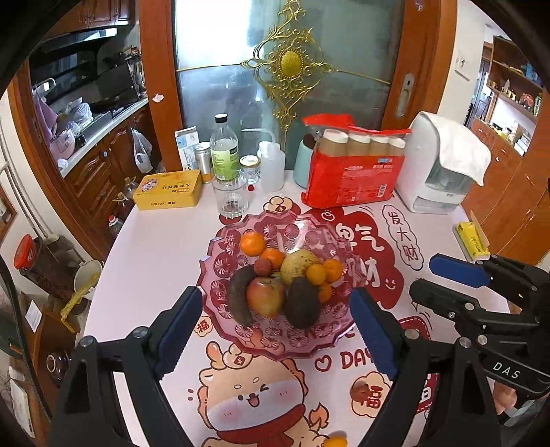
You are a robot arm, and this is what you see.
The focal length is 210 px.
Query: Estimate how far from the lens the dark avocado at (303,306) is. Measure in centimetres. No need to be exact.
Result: 30 cm from the camera.
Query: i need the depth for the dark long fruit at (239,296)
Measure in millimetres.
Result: 317 mm or so.
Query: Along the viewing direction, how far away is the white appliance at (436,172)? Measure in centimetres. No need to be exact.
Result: I'd say 42 cm.
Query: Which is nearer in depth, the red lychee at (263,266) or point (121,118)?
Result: I'd say the red lychee at (263,266).
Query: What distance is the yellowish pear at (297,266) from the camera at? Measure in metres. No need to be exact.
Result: The camera is 0.34 m from the yellowish pear at (297,266).
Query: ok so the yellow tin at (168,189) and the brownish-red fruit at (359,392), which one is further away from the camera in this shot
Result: The more distant is the yellow tin.
